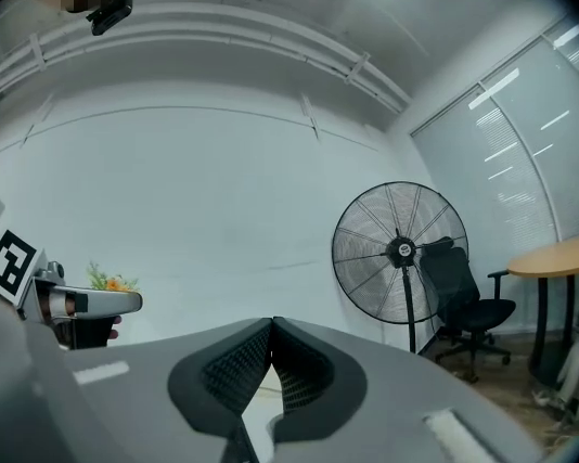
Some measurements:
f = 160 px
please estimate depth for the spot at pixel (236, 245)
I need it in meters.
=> around 0.724 m
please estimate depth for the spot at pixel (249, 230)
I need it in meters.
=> around 0.772 m
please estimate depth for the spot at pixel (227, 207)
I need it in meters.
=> around 0.759 m
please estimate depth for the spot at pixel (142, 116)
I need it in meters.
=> around 0.689 m
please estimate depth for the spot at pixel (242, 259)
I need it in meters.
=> around 0.715 m
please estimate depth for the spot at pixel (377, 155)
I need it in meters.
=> around 1.586 m
